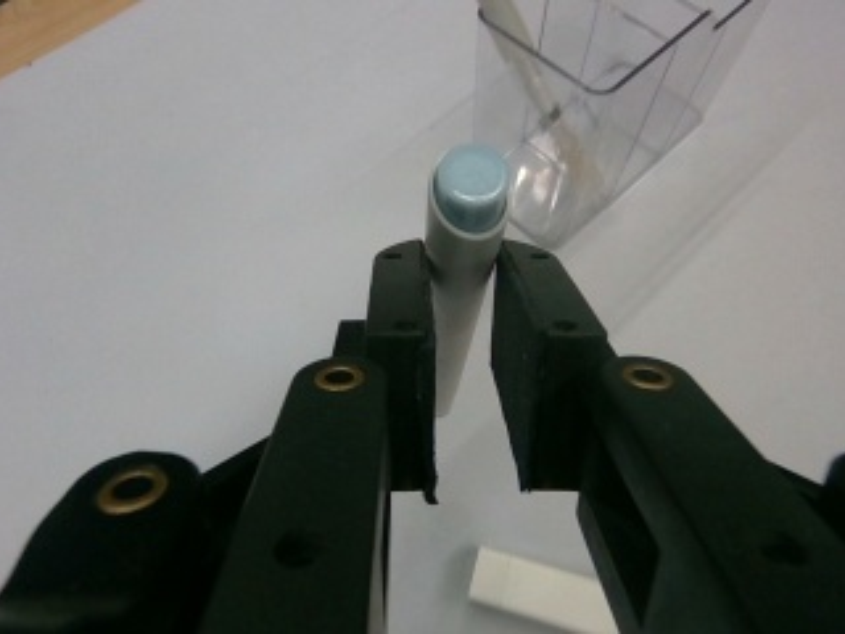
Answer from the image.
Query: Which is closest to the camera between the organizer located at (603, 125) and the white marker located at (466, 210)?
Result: the white marker
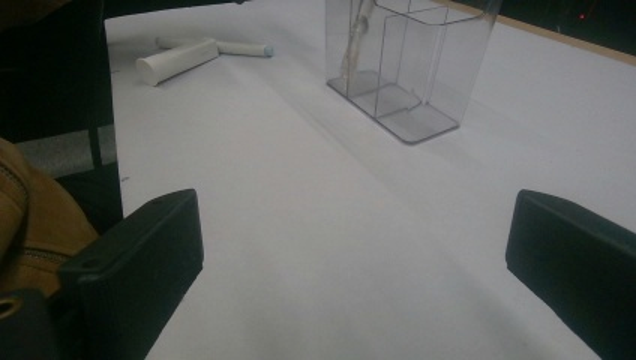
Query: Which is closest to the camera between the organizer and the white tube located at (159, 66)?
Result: the organizer
